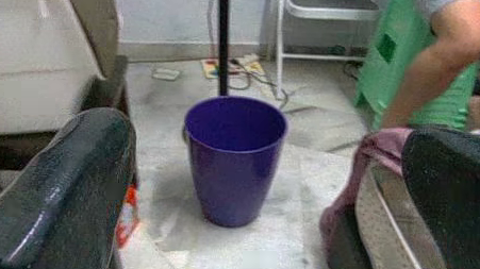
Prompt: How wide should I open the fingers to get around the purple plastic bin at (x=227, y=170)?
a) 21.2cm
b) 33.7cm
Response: a) 21.2cm

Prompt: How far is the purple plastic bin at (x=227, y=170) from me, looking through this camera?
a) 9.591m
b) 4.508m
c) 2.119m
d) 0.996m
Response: d) 0.996m

